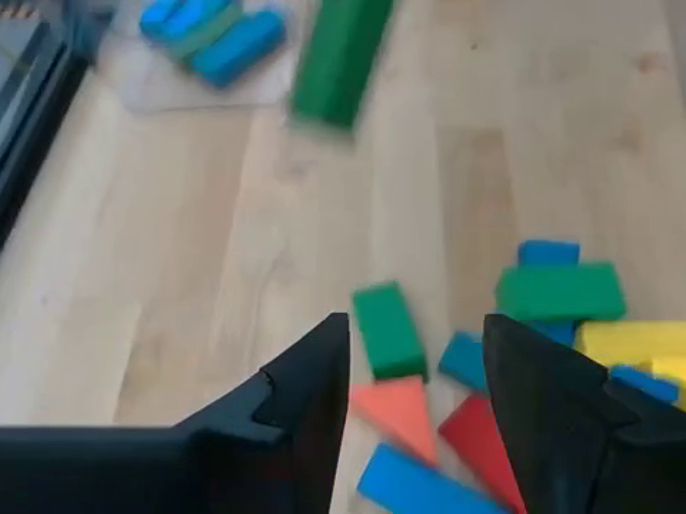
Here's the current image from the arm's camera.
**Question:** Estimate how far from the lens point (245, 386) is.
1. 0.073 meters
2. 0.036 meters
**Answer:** 1

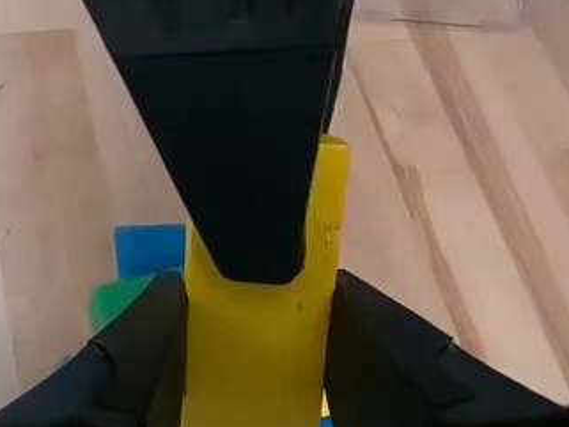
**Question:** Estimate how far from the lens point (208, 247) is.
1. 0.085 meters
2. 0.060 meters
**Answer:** 1

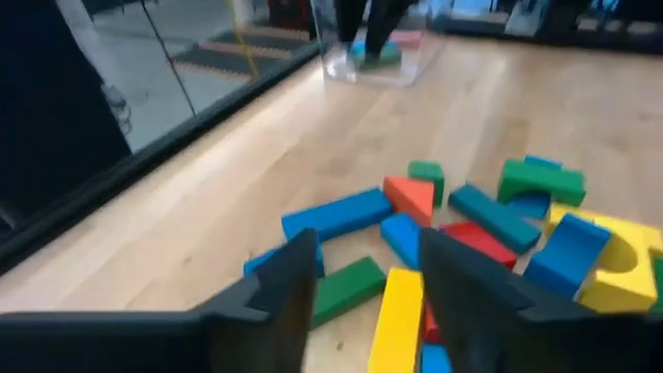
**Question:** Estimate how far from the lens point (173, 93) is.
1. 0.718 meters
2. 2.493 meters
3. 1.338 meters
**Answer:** 2

